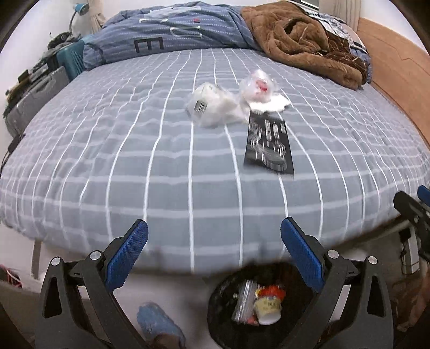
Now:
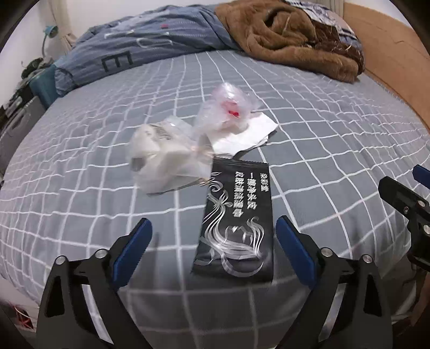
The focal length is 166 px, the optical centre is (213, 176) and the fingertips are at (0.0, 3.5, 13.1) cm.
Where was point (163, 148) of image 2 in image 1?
[221, 96]
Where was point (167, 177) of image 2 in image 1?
[222, 114]
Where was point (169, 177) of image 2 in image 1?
[223, 115]
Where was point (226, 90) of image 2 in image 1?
[259, 73]
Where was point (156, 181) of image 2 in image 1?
[215, 115]
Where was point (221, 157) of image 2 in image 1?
[255, 112]
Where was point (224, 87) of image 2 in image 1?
[257, 71]
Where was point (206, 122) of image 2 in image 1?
[245, 90]
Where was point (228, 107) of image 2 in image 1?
[260, 84]
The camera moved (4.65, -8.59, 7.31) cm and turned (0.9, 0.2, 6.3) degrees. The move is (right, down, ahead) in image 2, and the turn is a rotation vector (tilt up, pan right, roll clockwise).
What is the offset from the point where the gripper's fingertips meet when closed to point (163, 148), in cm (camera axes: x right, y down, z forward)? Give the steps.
Same point in image 1: (221, 96)
Lens distortion: small
With the camera's turn undone = (221, 96) rotated by (-0.9, -0.2, -6.3) degrees = (212, 99)
Parallax in x = 212 − 163 = 49 px
Pixels from centre = 212 − 213 = -1 px
Depth = (focal length × move right − pixels from centre × move ahead) / parallax = (166 × 4.65 − (-1) × 7.31) / 49 = (771.9 − (-7.31)) / 49 = 779.21 / 49 = 15.9 cm
Right of the camera ≈ -5.0 cm
Down from the camera ≈ -2.8 cm
From the fingertips = (right, down, depth) − fingertips = (-5.0, -2.8, 15.9) − (0.0, 3.5, 13.1) = (-5.0, -6.3, 2.8) cm
Between the fingers? no
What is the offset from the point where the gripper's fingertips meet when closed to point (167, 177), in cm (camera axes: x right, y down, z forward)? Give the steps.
Same point in image 1: (222, 114)
Lens distortion: small
With the camera's turn undone = (222, 114) rotated by (-0.9, -0.2, -6.3) degrees = (215, 116)
Parallax in y = 116 − 177 = -61 px
Pixels from centre = 116 − 176 = -60 px
Depth = (focal length × move down − pixels from centre × move ahead) / parallax = (166 × (-8.59) − (-60) × 7.31) / (-61) = (-1425.94 − (-438.6)) / (-61) = -987.34 / (-61) = 16.2 cm
Right of the camera ≈ -4.7 cm
Down from the camera ≈ 0.1 cm
From the fingertips = (right, down, depth) − fingertips = (-4.7, 0.1, 16.2) − (0.0, 3.5, 13.1) = (-4.7, -3.4, 3.1) cm
Between the fingers? no
